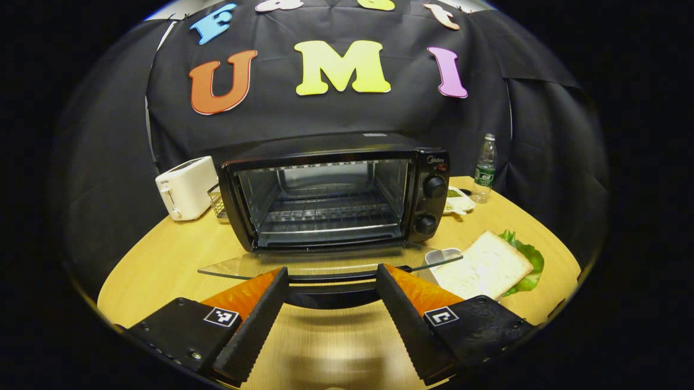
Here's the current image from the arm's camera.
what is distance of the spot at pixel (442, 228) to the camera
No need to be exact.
Approximately 35 centimetres.
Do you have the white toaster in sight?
Yes
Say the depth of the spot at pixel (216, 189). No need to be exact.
I'd say 37 centimetres.
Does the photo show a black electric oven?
Yes
